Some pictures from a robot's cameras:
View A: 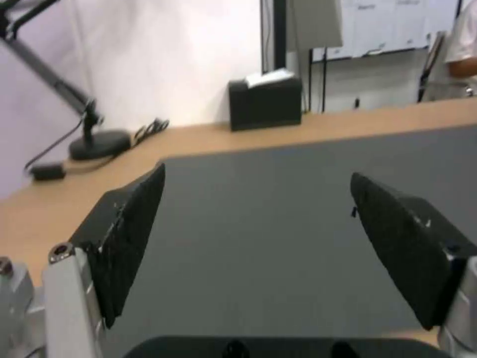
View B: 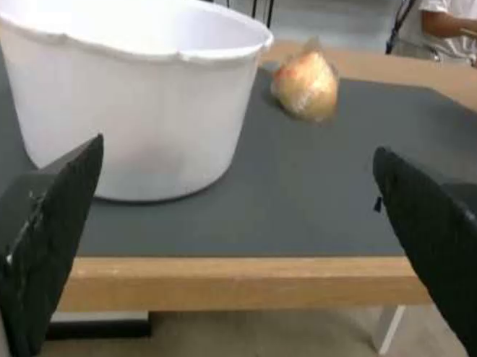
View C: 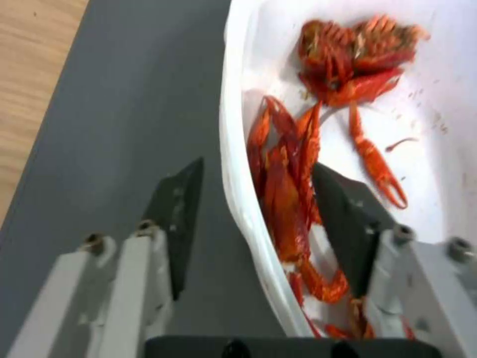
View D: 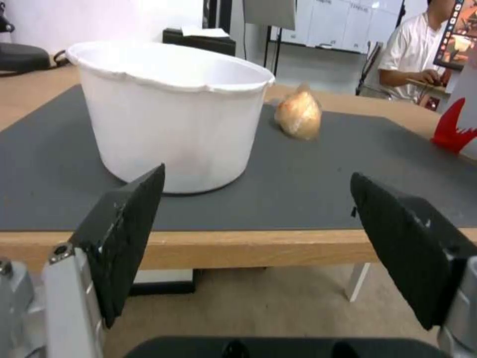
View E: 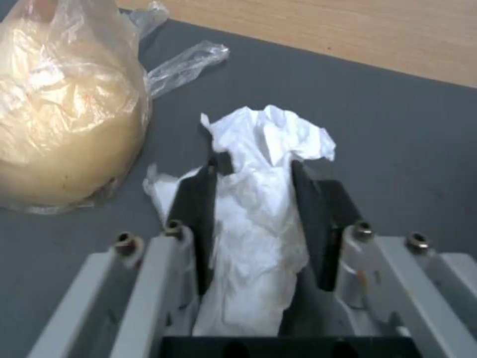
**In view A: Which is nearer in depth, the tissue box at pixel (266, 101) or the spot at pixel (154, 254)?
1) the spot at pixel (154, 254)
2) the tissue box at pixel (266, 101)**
1

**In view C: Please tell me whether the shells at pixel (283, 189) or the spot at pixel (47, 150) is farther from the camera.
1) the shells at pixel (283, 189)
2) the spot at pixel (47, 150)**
2

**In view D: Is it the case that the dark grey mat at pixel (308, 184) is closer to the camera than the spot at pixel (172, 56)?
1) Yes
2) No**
1

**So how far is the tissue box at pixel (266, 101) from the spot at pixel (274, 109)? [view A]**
1.1 in.

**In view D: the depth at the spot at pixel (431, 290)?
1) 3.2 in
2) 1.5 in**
1

